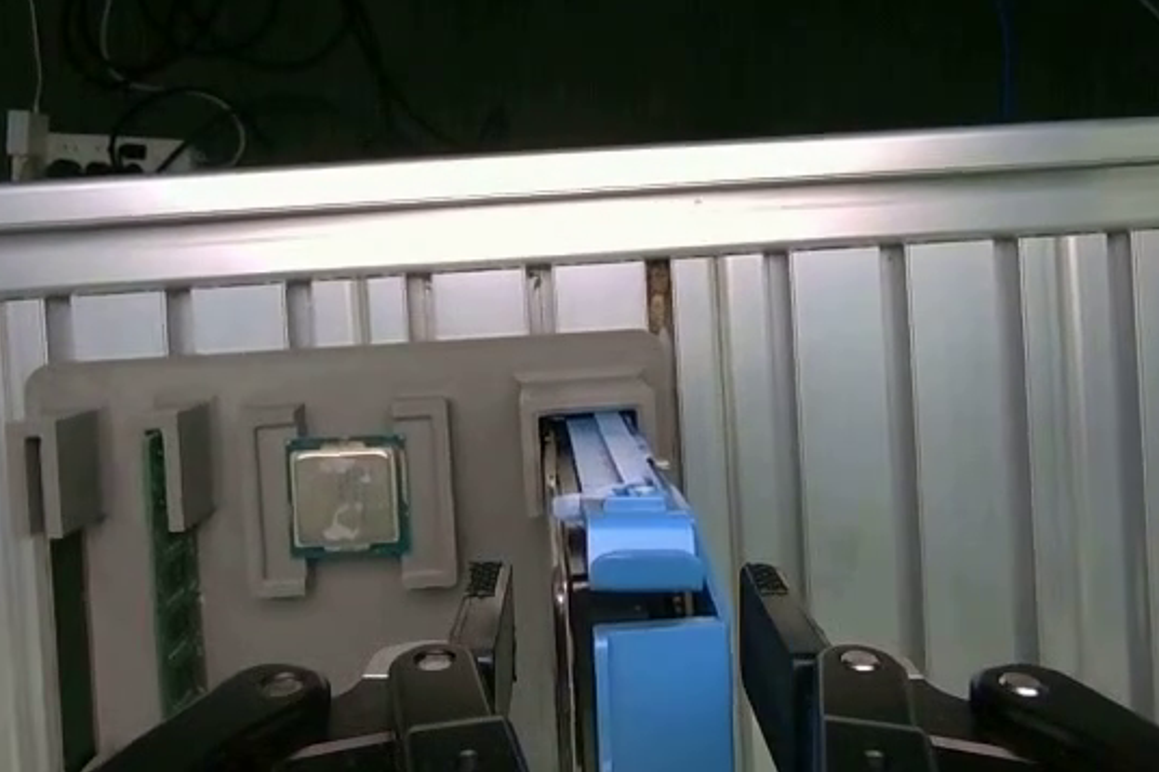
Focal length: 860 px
The CPU measures 1.4 inches across.
Taking depth into account, the slatted aluminium table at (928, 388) and the disk at (651, 688) are 7.7 inches apart.
Along the camera's viewing axis, the grey parts tray is 10.7 inches out.
